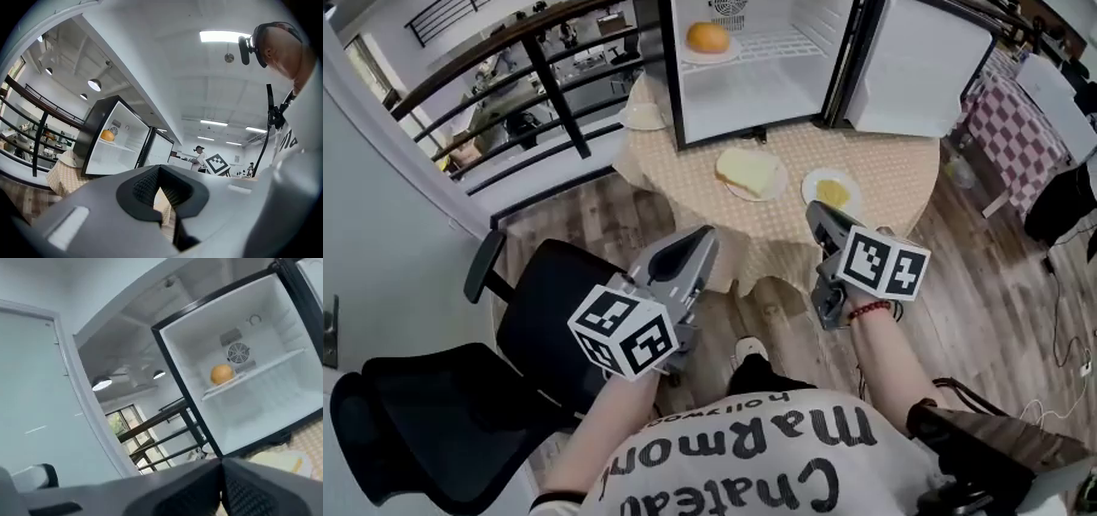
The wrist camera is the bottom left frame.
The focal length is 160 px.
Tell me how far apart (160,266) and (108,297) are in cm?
58.9

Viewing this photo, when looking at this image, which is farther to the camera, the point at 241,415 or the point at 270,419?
the point at 241,415

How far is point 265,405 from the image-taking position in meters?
0.531

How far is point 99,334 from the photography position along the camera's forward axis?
357.8 centimetres

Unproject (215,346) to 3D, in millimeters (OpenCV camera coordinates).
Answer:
(207, -162, 597)

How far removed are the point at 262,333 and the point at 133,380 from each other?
4.223 metres

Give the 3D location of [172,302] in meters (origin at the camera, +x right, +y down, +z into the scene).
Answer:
(0.143, -1.922, 3.456)

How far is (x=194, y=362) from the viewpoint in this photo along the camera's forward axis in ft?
2.010

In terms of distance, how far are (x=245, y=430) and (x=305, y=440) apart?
209 mm

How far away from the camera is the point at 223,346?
582 mm

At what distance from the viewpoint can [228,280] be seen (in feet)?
9.924

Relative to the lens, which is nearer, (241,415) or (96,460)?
(241,415)

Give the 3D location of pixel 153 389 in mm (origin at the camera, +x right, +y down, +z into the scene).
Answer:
(-220, 63, 4885)

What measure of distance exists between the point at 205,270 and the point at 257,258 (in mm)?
1284

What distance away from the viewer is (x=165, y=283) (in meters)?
2.684

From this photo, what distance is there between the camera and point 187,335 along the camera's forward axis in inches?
20.75

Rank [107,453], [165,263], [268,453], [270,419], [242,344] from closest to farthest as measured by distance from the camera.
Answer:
[268,453]
[270,419]
[242,344]
[165,263]
[107,453]

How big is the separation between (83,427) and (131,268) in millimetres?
1509

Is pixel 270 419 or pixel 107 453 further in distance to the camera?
pixel 107 453

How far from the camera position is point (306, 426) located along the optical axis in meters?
0.346

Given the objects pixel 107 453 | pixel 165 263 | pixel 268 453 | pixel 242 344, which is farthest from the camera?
pixel 107 453

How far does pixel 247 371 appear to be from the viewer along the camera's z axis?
55.2cm

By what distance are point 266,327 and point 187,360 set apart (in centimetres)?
34.2
